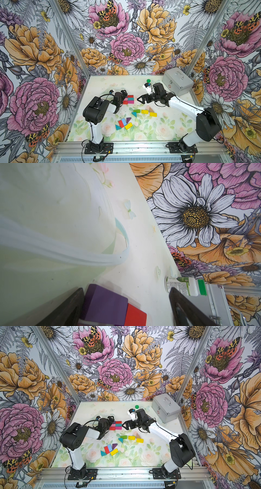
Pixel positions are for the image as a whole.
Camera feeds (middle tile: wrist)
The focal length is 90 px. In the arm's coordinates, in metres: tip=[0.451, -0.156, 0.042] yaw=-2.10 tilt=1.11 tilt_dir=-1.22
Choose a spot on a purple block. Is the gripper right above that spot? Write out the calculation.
Purple block: at (104, 302)
Going straight down, the gripper lands at: (111, 290)
Error right in the picture: about -0.010 m
Error up in the picture: about -0.009 m
Picture right, in the arm's axes = (cos(yaw), sin(yaw)) = (cos(-2.10), sin(-2.10)) = (-0.505, -0.863)
Picture up, in the arm's axes = (-sin(yaw), cos(yaw)) = (0.863, -0.505)
Move = error right * picture right + error up * picture up = -0.010 * (-0.505, -0.863) + (-0.009) * (0.863, -0.505) = (-0.003, 0.013) m
New position = tip + move = (0.451, -0.156) + (-0.003, 0.013) = (0.448, -0.143) m
Length of the move = sqrt((-0.003)^2 + 0.013^2) = 0.013 m
Lined up (within 0.02 m)? 0.013 < 0.02, so yes
